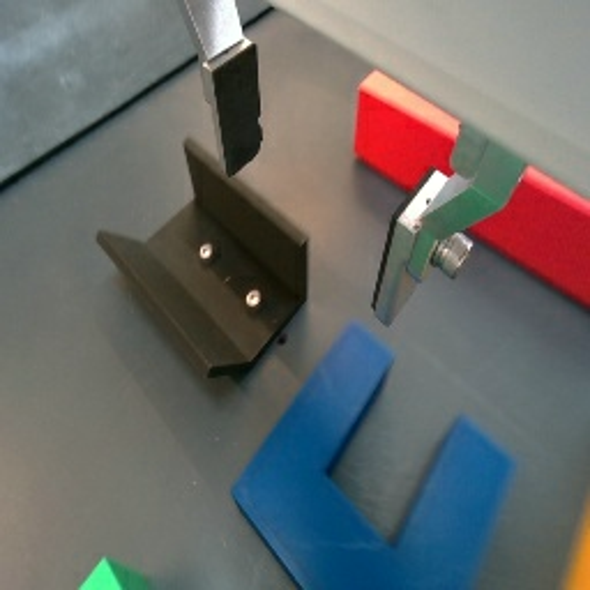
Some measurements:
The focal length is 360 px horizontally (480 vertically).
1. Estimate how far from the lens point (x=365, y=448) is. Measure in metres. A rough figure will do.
around 0.21 m
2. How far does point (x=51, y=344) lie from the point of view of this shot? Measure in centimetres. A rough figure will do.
around 25 cm
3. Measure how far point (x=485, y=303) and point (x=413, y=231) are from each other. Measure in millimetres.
around 179 mm
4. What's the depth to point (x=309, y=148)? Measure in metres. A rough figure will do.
around 0.34 m
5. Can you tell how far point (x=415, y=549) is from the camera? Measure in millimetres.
around 159 mm
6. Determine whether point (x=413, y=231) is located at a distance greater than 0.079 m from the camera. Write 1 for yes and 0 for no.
1
